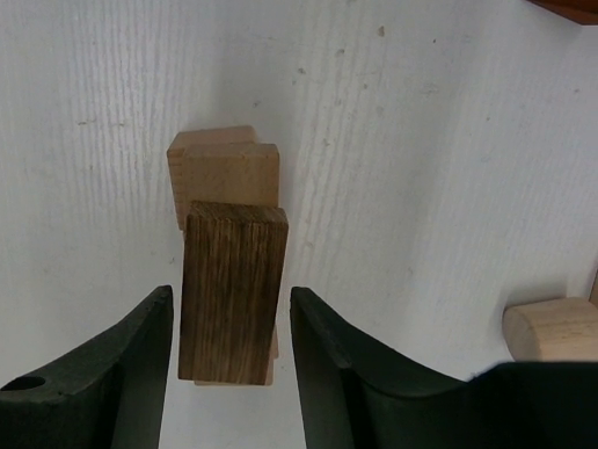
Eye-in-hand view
(1) Pretend the robot grabs the dark brown oblong wood block at pixel (235, 243) and brings it to the pale tan oblong block at pixel (555, 330). Does the gripper carry it left or right in the frame?
Options: left | right
Solution: right
(2) Moving the pale tan oblong block at pixel (555, 330) toward the dark brown oblong wood block at pixel (235, 243): up or down, as seen in the picture?
Options: up | down
Solution: up
